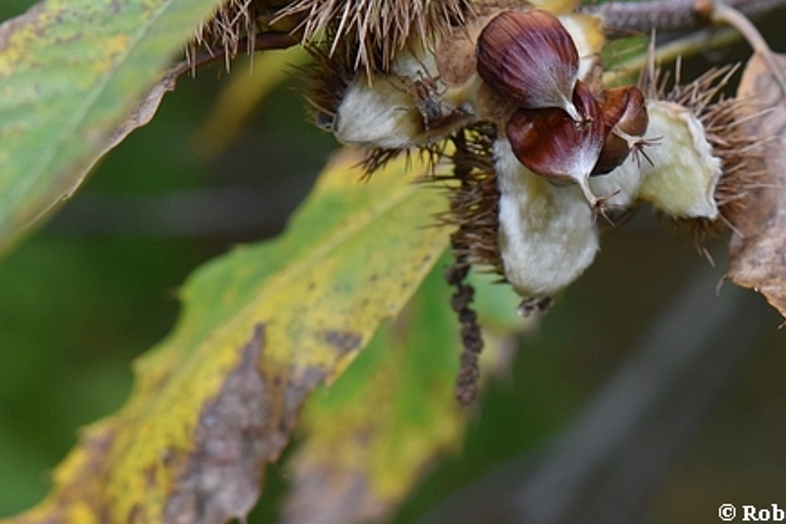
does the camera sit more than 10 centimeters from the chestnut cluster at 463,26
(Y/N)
Y
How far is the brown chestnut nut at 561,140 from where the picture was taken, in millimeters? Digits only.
318
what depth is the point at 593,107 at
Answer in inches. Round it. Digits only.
13
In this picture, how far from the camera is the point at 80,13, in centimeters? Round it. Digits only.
29
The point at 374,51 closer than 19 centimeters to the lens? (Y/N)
N
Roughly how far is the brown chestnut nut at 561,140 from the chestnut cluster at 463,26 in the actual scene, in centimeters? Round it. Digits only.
3
